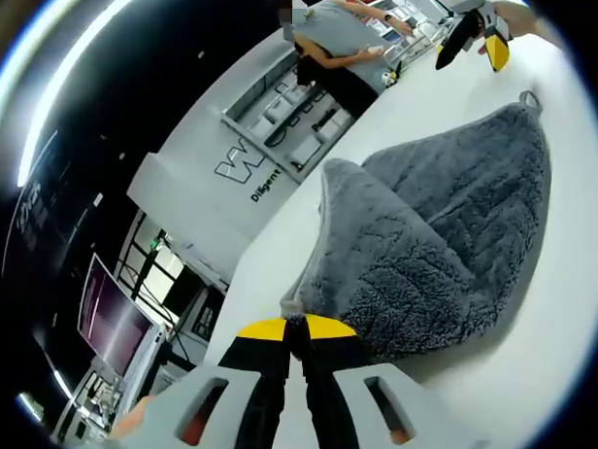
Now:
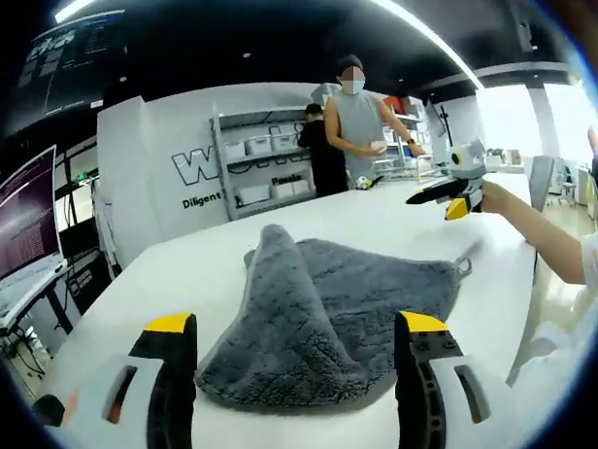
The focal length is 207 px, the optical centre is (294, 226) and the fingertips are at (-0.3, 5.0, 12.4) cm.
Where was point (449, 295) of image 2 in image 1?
[539, 142]
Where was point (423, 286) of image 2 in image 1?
[505, 144]
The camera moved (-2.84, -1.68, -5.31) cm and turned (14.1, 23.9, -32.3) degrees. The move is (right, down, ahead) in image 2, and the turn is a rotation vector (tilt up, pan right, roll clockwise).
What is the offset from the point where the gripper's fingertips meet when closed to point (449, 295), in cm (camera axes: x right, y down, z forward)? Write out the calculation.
In image 1: (539, 142)
Lens distortion: too large to triangulate
Estimated depth ≈ 16.3 cm
Right of the camera ≈ 16.5 cm
Down from the camera ≈ 7.4 cm
Offset = (right, down, depth) - fingertips = (16.5, 7.4, 16.3) - (-0.3, 5.0, 12.4) = (16.8, 2.4, 3.9) cm
Between the fingers? no
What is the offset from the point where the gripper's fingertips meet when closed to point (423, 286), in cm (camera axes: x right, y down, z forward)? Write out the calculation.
In image 1: (505, 144)
Lens distortion: too large to triangulate
Estimated depth ≈ 19.5 cm
Right of the camera ≈ 14.8 cm
Down from the camera ≈ 6.8 cm
Offset = (right, down, depth) - fingertips = (14.8, 6.8, 19.5) - (-0.3, 5.0, 12.4) = (15.1, 1.8, 7.1) cm
Between the fingers? no
